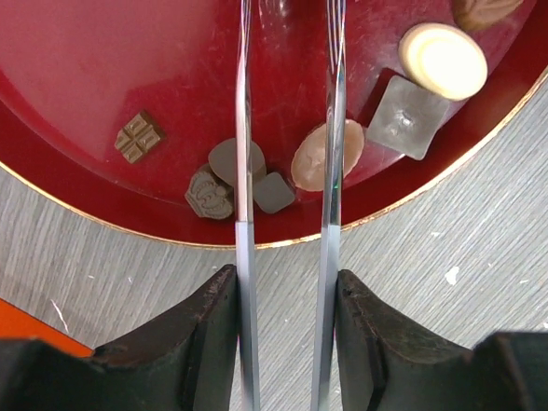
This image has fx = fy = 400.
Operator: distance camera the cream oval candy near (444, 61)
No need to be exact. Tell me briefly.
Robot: Looks like 16cm.
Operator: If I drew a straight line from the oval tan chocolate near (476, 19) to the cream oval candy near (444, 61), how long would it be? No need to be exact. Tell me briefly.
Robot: 2cm
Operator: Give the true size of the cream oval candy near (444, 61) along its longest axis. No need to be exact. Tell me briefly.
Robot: Estimated 4cm.
